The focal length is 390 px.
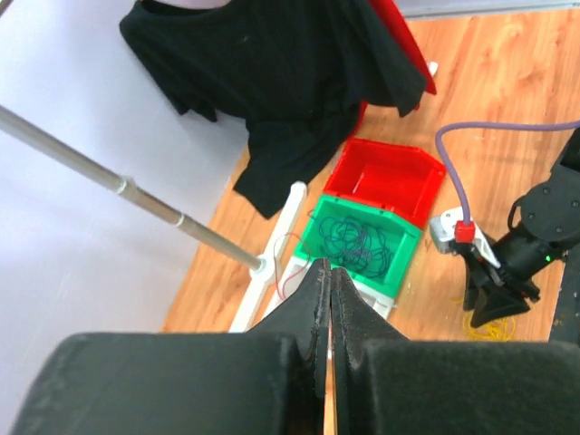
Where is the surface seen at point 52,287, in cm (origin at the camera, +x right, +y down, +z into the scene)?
(-39.2, 11.7, 68.9)

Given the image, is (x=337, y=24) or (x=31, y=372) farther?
(x=31, y=372)

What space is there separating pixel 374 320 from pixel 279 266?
681 mm

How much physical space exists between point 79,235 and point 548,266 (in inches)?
29.79

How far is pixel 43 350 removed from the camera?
27.36 inches

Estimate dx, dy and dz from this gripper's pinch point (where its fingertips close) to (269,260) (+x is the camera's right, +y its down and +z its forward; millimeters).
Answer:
(-53, 62, 609)

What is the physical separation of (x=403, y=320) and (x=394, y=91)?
0.351m

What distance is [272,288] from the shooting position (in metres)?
0.758

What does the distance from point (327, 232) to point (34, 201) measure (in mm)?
467

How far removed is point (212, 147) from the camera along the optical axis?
2.903 ft

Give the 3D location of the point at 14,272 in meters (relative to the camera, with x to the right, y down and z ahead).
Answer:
(-0.419, 0.085, 0.643)

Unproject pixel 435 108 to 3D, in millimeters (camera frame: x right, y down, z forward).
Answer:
(282, -212, 734)

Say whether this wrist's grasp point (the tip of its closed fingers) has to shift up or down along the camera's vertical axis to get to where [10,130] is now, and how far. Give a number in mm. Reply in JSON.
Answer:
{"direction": "up", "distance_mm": 101}

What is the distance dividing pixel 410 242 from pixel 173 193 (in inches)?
19.35

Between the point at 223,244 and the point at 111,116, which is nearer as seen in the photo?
the point at 223,244

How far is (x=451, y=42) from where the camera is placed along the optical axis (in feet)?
2.544

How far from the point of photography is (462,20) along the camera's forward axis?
785 mm

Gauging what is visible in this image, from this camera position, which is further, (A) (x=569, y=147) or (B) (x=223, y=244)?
(B) (x=223, y=244)

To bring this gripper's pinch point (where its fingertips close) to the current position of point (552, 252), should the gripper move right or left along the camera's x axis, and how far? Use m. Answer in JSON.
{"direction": "right", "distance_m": 0.271}

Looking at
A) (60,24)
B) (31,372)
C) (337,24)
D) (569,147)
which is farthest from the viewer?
(31,372)

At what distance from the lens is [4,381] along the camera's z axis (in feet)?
2.162

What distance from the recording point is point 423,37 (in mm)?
819

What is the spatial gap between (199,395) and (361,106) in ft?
2.325

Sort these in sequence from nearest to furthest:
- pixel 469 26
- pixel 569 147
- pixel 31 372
1. pixel 569 147
2. pixel 31 372
3. pixel 469 26

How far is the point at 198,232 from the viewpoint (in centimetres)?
60.3

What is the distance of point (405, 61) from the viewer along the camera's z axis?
0.528 meters

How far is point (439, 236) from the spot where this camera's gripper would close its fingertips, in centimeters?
30.1
